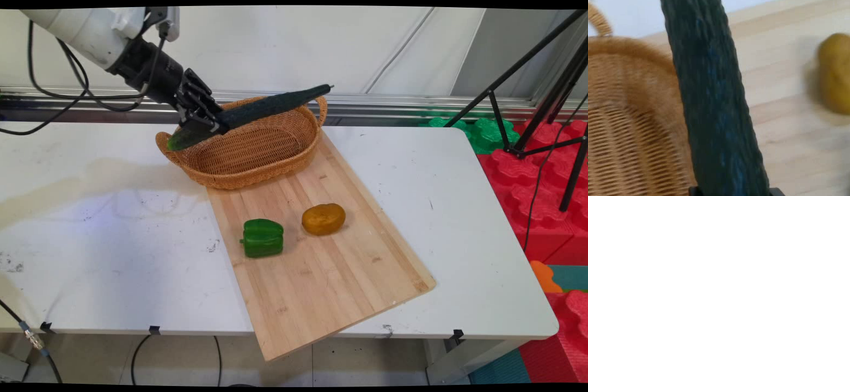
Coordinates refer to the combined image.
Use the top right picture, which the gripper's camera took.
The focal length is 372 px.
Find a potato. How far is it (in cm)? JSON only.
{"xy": [842, 73], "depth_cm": 38.3}
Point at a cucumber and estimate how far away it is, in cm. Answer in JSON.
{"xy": [719, 125], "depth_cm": 16.4}
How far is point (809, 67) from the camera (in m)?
0.45
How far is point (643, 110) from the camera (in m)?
0.44
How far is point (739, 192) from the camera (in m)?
0.16
